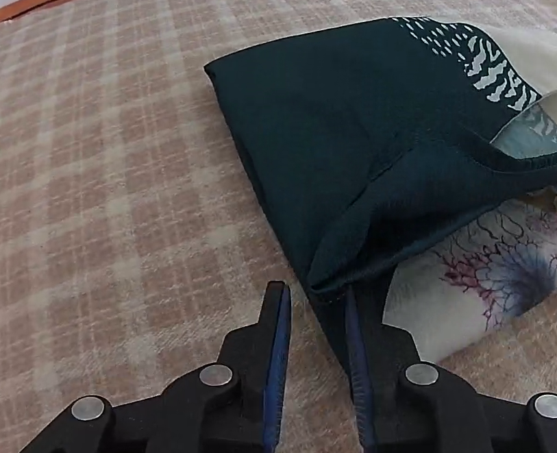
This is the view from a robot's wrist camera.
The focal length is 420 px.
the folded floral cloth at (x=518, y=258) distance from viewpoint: 16.1 centimetres
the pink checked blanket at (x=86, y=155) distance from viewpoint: 22.8 centimetres
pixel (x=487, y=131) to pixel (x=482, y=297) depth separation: 4.1 centimetres
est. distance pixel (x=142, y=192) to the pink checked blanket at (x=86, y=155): 5.2 centimetres
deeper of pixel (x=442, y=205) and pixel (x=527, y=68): pixel (x=527, y=68)
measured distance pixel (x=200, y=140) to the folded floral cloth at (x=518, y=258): 17.3 centimetres
